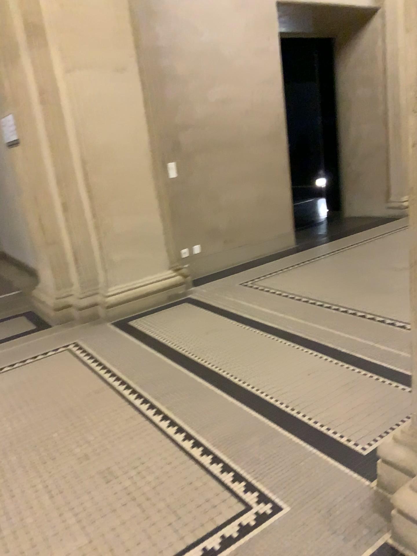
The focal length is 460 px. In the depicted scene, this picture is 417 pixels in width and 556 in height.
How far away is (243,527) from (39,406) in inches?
61.8

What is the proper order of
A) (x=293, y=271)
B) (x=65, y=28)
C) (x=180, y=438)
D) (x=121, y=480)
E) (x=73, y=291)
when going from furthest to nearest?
(x=293, y=271), (x=73, y=291), (x=65, y=28), (x=180, y=438), (x=121, y=480)

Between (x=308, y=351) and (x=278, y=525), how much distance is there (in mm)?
1410

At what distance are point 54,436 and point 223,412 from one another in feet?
2.95

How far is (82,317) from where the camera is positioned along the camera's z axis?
13.6 feet

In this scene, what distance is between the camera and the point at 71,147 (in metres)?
3.79

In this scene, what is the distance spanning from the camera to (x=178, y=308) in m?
4.09

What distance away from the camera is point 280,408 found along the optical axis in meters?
2.39

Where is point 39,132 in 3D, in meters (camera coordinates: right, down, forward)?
(-1.39, -1.15, 3.82)

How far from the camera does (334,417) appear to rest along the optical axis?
226cm

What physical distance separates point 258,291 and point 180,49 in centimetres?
249

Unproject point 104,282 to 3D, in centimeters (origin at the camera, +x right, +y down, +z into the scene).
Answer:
(-92, 9, 412)

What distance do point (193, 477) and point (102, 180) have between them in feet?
8.77

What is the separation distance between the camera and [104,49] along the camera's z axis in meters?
3.73

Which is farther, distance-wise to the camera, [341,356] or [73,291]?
[73,291]

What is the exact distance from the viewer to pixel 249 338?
10.8 ft

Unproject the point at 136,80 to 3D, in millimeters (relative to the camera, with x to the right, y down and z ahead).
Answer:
(-596, -1615, 3898)

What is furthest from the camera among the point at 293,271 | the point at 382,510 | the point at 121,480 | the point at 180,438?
the point at 293,271

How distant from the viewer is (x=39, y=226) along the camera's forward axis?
4.19 metres

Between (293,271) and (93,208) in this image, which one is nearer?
(93,208)

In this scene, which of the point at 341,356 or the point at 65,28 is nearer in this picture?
the point at 341,356

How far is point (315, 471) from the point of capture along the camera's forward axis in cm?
192

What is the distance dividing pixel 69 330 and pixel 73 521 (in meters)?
2.27
